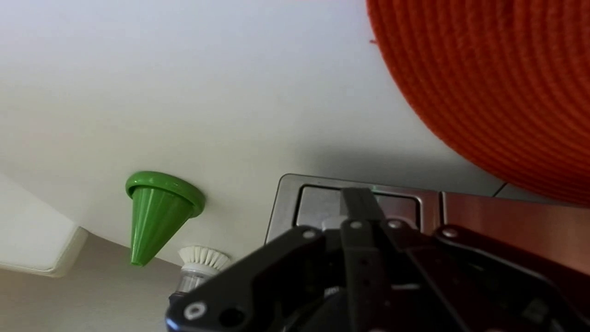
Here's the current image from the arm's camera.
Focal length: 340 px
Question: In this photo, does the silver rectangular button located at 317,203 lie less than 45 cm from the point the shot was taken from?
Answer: yes

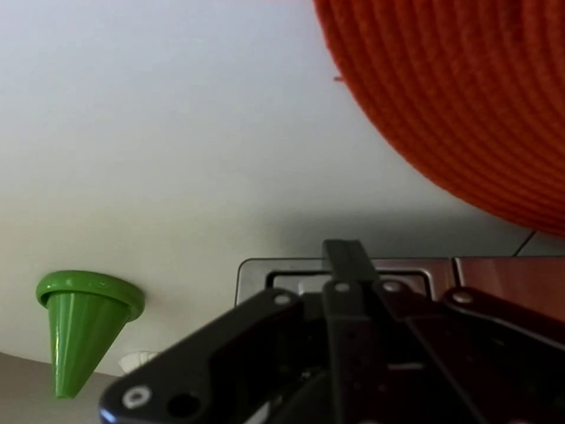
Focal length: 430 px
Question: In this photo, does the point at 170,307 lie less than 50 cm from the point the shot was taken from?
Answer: yes

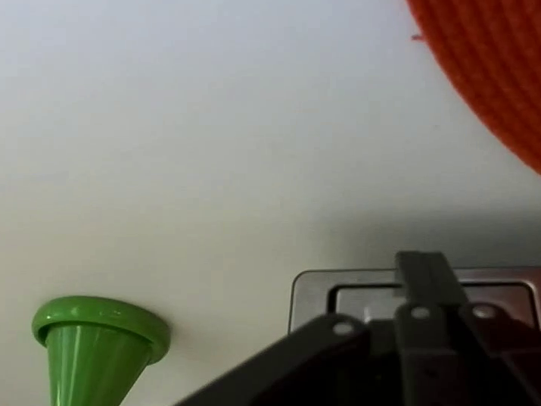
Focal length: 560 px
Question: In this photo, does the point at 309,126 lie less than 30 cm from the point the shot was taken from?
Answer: yes

